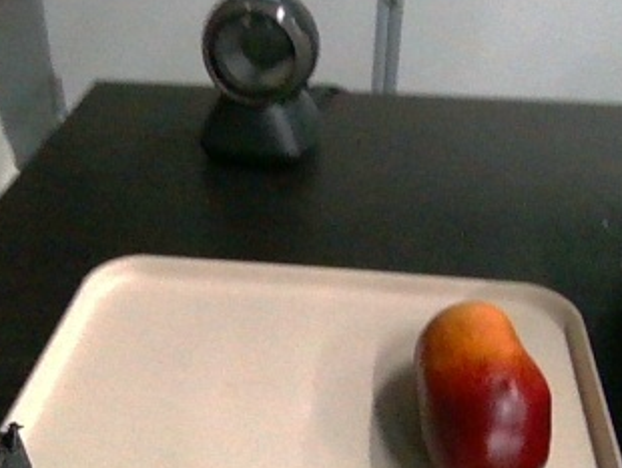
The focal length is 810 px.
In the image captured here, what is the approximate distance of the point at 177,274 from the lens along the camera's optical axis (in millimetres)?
524

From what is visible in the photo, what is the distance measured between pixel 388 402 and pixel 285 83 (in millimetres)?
295

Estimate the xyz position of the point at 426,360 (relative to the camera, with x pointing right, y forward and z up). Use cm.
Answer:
(5.6, 39.2, -6.2)

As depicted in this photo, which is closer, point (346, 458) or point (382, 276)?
point (346, 458)

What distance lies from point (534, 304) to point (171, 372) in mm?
222

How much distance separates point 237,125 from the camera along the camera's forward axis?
649 mm

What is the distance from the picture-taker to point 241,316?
49.3cm

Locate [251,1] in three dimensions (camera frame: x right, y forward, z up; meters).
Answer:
(-0.045, 0.617, 0.176)

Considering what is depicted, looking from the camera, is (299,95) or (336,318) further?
(299,95)

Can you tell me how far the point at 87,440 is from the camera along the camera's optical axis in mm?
405

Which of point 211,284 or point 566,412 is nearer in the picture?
point 566,412

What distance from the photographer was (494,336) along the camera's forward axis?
1.283 ft

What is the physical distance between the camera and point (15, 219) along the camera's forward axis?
59.0 centimetres

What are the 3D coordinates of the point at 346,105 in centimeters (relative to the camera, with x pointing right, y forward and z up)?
(3.2, 75.9, 11.9)

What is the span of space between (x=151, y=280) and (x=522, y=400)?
0.850 ft

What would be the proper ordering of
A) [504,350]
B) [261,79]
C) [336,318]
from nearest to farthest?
[504,350] < [336,318] < [261,79]

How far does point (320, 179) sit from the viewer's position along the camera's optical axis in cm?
64.0

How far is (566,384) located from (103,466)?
0.814ft

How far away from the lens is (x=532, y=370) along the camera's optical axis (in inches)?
14.95

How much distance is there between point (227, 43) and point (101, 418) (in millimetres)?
325

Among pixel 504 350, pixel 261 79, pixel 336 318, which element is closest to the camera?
pixel 504 350

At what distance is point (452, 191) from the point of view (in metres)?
0.63

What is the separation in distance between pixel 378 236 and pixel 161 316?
16.7cm
